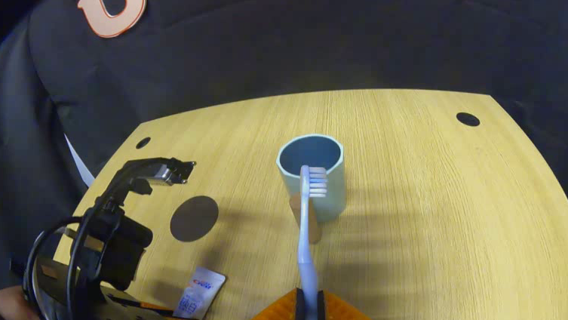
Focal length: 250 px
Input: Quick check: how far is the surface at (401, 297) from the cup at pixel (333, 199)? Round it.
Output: 14 cm
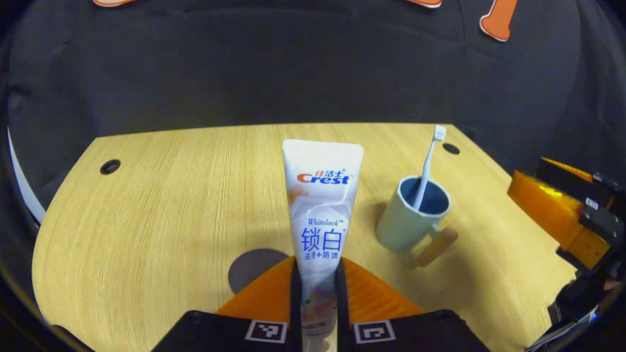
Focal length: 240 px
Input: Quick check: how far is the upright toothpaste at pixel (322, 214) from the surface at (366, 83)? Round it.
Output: 54 cm
